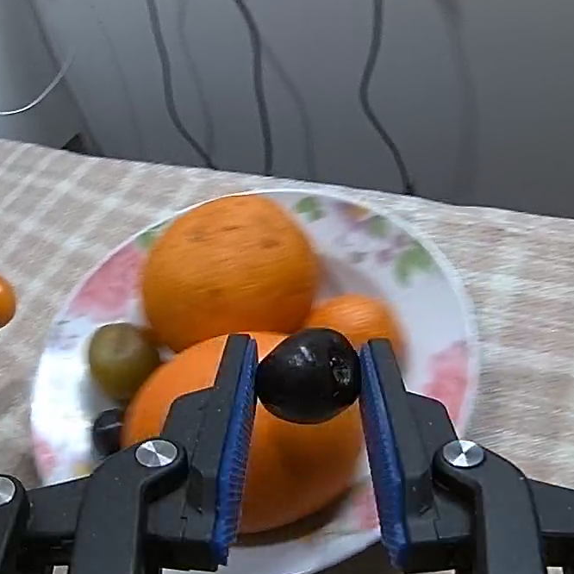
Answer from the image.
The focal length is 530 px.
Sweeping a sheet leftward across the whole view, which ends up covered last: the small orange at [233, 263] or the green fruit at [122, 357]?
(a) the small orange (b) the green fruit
b
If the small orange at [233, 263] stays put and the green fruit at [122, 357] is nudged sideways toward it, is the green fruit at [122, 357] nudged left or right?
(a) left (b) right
b
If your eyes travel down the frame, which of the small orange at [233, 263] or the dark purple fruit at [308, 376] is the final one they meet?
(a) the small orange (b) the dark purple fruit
b
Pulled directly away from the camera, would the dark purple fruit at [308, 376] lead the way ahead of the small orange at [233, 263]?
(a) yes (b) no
b
